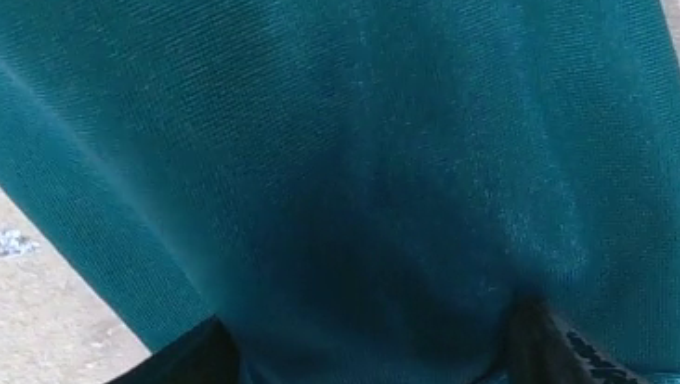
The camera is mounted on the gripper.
In this image, the depth of the point at (368,73) is roughly 13cm.
In camera coordinates, the point at (104,318) has a depth of 16cm.
Measured in 3D, the distance from the point at (134,110) to the point at (2,36) is 2cm.
The Euclidean distance from the point at (368,73) to the point at (43,39) measures 5cm.
